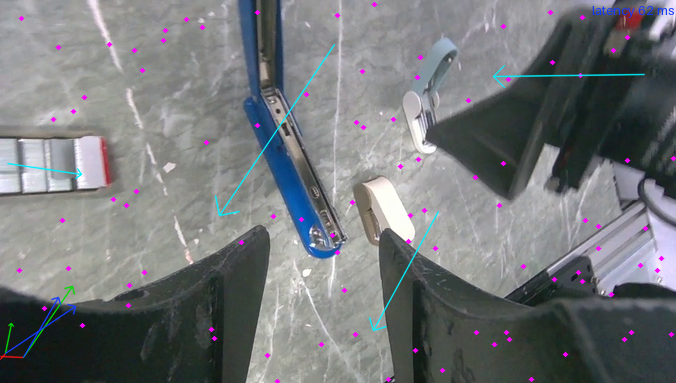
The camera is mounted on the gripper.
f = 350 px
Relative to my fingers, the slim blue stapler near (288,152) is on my left.
